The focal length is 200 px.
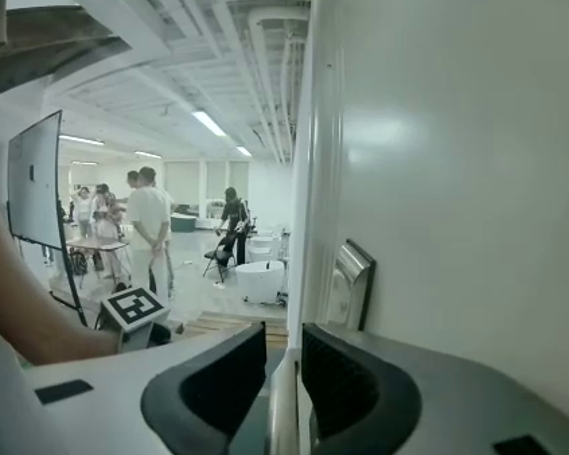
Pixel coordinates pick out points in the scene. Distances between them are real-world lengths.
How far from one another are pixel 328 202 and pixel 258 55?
5.192 feet

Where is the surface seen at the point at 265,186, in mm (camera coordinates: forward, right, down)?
(4180, -395, -861)

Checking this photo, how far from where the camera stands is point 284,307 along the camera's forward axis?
2616 mm

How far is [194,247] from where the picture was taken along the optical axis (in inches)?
170.85

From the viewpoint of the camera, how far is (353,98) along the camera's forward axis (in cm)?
19.4

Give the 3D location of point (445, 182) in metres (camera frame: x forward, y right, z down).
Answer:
(0.070, 0.067, -0.018)

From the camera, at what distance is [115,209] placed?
8.475ft

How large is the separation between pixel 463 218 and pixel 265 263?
286.2 cm

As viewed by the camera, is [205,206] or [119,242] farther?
[205,206]

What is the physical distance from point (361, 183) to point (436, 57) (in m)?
0.123

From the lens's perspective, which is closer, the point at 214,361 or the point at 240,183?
the point at 214,361

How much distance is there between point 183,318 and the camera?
6.886ft

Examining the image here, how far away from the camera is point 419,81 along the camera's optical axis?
0.259 ft

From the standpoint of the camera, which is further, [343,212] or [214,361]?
[343,212]

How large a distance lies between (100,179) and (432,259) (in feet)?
18.286

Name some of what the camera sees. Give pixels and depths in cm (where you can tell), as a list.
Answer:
- dark board (34, 179)
- handle lever (285, 416)
- plate (349, 284): 16.1 cm

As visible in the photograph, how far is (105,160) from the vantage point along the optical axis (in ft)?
11.541

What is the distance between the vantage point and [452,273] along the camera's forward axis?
2.56 inches
